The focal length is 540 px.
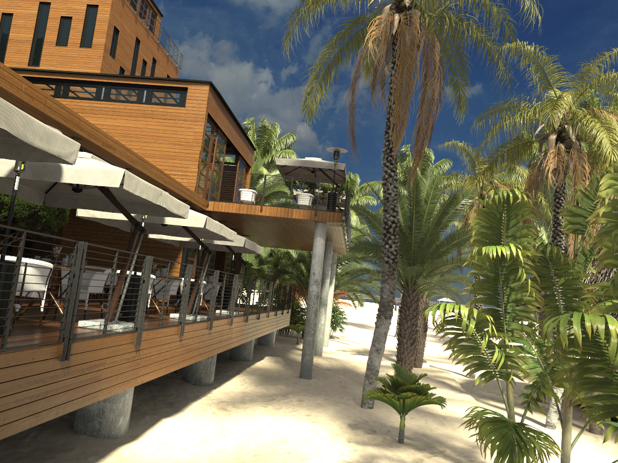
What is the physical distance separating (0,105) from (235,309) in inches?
535

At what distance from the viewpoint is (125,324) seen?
273 inches

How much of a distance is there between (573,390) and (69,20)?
29162mm

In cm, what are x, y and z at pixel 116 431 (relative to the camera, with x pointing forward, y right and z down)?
(814, -293, 320)

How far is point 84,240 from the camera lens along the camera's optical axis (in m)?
16.7

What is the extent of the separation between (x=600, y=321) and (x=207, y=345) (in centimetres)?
805

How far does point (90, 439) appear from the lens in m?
7.85

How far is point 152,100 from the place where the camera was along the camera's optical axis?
17.4 metres

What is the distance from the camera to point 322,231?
1685cm

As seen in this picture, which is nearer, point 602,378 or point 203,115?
point 602,378

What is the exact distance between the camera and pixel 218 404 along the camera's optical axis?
11.2 m

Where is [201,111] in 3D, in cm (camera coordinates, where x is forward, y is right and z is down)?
(1706, -342, -351)

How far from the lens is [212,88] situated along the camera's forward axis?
17.6 metres

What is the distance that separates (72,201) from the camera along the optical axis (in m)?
8.51

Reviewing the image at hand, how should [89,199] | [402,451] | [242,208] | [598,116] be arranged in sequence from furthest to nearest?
1. [242,208]
2. [598,116]
3. [402,451]
4. [89,199]

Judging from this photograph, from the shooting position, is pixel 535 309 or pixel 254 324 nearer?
pixel 535 309

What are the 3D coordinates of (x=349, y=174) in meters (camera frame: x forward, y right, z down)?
(56.50, 4.30, -4.94)

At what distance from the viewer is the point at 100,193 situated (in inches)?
327

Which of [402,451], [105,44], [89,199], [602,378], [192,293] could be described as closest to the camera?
[602,378]

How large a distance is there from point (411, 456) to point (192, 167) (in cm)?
1109

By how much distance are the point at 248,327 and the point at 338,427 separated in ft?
15.8

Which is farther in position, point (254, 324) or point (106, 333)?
point (254, 324)

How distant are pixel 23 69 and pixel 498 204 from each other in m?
17.0
